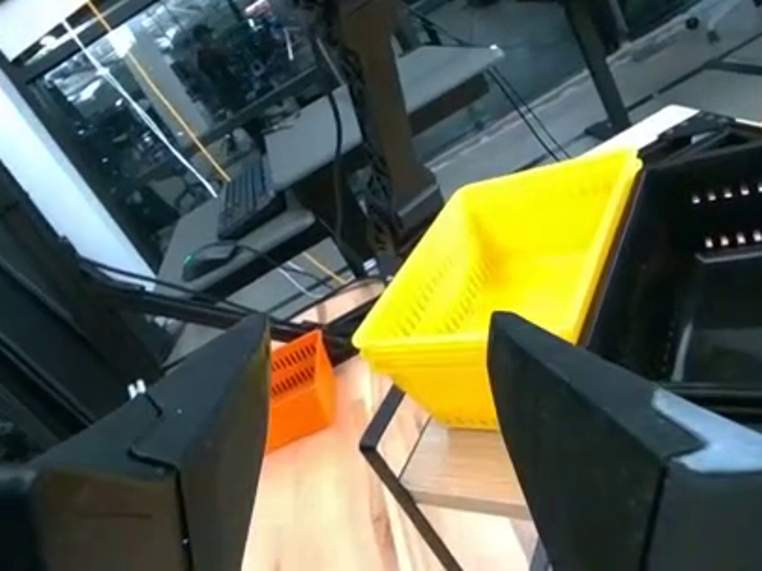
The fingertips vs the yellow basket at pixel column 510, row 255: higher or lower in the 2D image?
lower
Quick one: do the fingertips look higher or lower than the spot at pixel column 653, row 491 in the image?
higher
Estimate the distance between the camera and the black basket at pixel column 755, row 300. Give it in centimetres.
27.6
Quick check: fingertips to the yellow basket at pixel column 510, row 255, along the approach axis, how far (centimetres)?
26.9
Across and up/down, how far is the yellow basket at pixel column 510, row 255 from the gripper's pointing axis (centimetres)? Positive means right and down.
(+10.7, +9.7)
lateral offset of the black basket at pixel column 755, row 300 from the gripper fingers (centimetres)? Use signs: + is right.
+18.5
